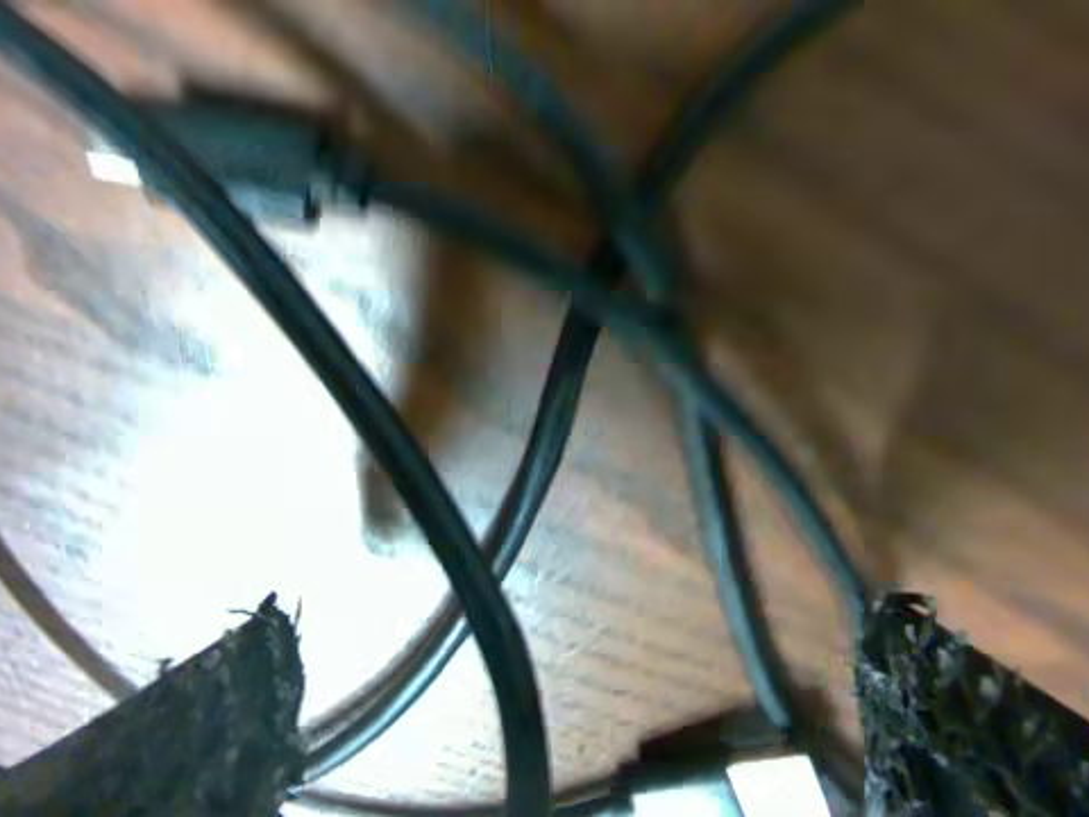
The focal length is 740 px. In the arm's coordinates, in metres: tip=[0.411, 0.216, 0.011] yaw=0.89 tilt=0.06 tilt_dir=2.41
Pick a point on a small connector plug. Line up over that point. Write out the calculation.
Small connector plug: at (255, 150)
Going straight down, the gripper lands at: (566, 584)
Offset right in the picture: about -0.038 m
Offset up in the picture: about 0.063 m
Picture right, in the arm's axes = (cos(yaw), sin(yaw)) = (cos(0.89), sin(0.89)) = (0.629, 0.777)
Picture up, in the arm's axes = (-sin(yaw), cos(yaw)) = (-0.777, 0.629)
Move = offset right * picture right + offset up * picture up = -0.038 * (0.629, 0.777) + 0.063 * (-0.777, 0.629) = (-0.073, 0.010) m
New position = tip + move = (0.411, 0.216) + (-0.073, 0.010) = (0.338, 0.226) m
Distance to move = sqrt((-0.073)^2 + 0.010^2) = 0.074 m
Lined up before moving (within 0.02 m)? 0.074 >= 0.02, so no
